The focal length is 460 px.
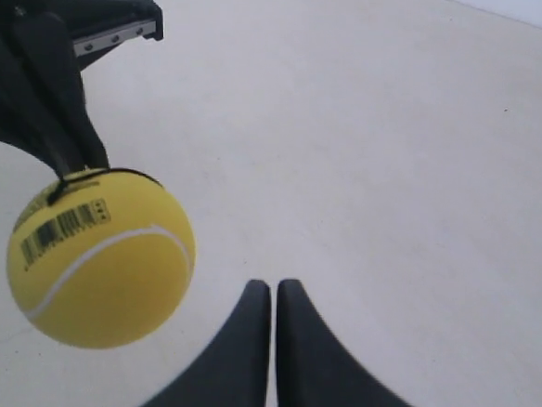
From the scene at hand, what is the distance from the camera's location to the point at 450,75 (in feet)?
1.503

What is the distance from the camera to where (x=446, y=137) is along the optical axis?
380 millimetres

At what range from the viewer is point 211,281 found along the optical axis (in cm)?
30.6

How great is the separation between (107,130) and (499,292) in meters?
0.407

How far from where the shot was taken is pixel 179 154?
1.424 feet

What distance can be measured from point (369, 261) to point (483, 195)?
100 mm

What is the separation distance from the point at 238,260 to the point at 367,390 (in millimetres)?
248

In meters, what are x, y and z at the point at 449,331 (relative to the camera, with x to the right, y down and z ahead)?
(0.096, 0.068, 0.248)

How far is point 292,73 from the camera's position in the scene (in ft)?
1.725

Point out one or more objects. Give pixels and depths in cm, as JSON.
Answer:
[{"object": "black barcode", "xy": [61, 229], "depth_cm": 14.1}]

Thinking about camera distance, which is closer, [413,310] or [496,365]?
[496,365]

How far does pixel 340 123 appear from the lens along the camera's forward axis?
1.402 ft

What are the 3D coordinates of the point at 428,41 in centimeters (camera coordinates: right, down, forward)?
(18.3, -18.9, 52.8)

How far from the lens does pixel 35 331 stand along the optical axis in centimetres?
30.1

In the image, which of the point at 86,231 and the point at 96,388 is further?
the point at 96,388

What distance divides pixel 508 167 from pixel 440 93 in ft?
0.411

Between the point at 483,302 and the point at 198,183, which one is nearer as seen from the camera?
the point at 483,302

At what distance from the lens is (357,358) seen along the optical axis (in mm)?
245
